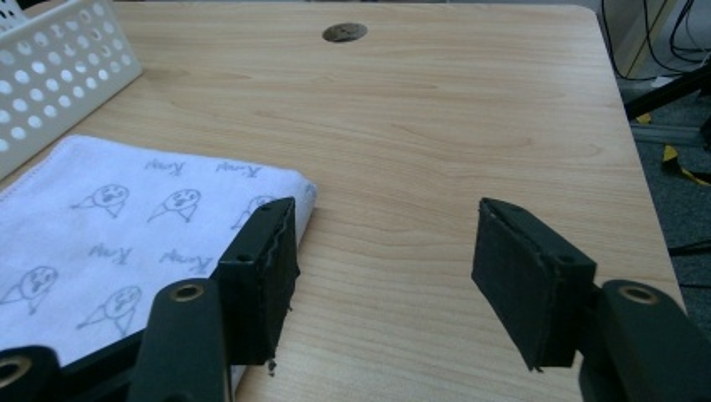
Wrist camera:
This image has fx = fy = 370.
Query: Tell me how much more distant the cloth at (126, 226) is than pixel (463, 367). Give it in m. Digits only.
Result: 0.041
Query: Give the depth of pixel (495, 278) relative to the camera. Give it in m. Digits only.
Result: 0.090
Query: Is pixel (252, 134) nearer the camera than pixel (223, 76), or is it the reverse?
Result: pixel (252, 134)
